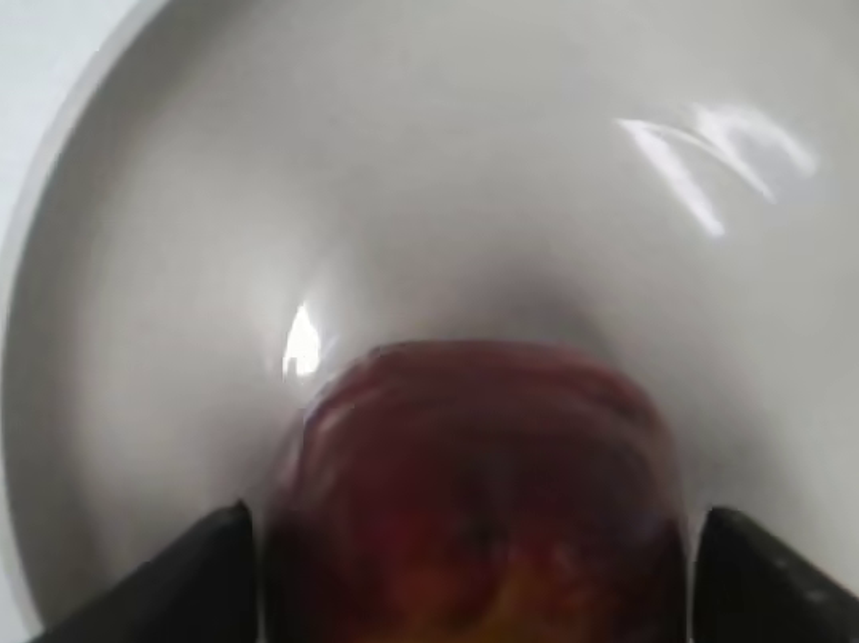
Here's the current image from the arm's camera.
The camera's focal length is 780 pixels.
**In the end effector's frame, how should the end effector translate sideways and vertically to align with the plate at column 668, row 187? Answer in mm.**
37 to the right and 50 up

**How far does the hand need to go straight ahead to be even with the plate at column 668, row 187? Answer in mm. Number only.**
48

